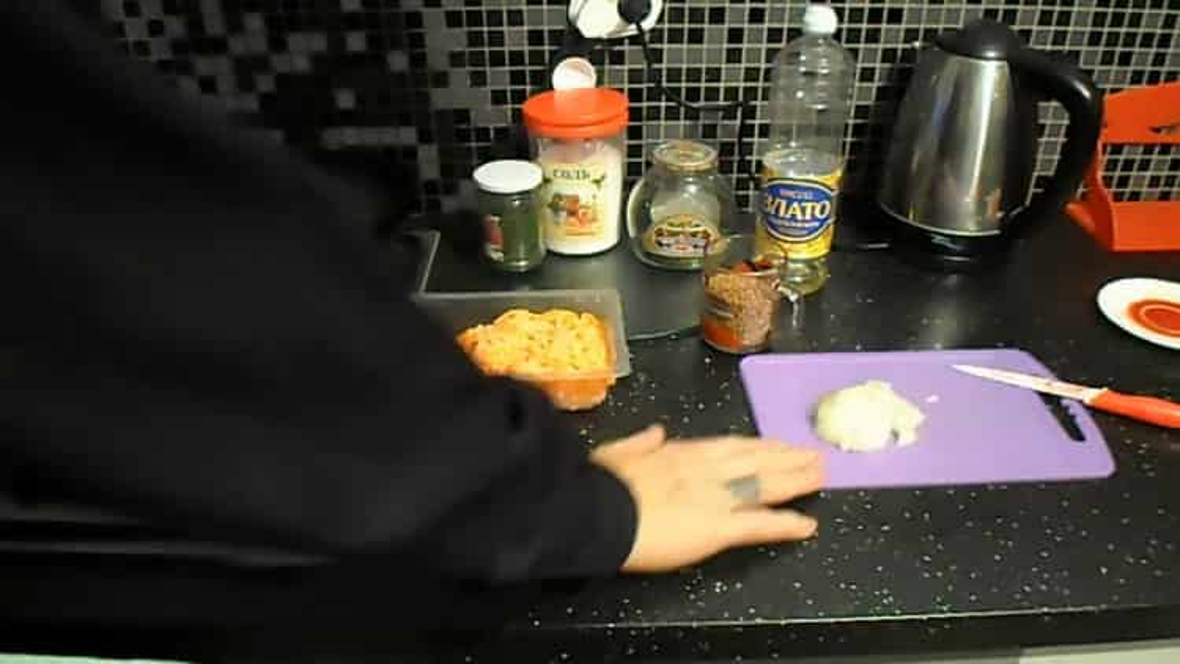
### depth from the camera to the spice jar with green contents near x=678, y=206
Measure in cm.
155.9 centimetres or so.

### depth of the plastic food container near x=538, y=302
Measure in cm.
145.2 centimetres or so.

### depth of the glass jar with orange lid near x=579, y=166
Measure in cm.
150.3 centimetres or so.

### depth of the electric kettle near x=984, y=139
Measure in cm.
147.8 centimetres or so.

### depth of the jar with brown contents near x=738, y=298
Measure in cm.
137.7 centimetres or so.

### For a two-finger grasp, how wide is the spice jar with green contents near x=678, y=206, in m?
It measures about 0.105 metres.

